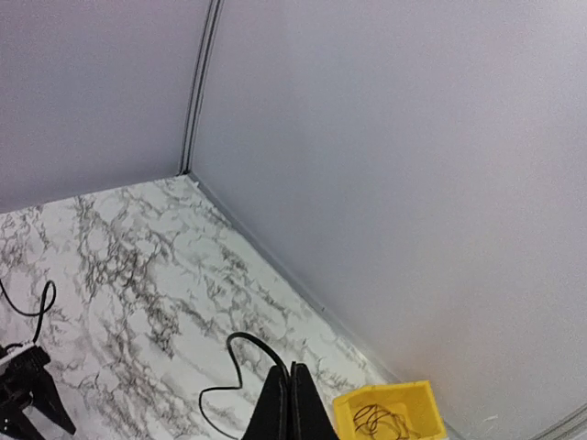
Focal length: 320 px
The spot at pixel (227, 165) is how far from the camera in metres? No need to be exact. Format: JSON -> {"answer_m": 0.85}
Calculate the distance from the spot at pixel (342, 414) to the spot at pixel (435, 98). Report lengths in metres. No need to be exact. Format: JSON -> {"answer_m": 0.53}
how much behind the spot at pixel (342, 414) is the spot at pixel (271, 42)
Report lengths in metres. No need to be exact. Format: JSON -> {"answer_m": 0.19}
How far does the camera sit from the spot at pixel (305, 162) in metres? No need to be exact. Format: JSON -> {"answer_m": 0.65}
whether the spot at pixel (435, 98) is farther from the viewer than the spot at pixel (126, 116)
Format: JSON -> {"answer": false}
